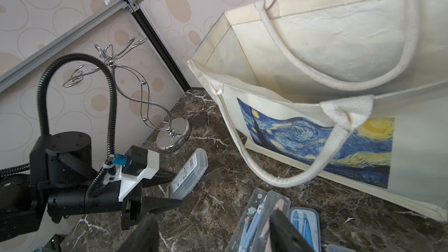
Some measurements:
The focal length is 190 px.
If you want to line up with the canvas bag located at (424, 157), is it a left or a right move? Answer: right
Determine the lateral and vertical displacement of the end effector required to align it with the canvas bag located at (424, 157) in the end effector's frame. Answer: right by 22.8 cm, then down by 4.1 cm
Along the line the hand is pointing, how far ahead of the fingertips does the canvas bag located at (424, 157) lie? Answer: 10.1 cm
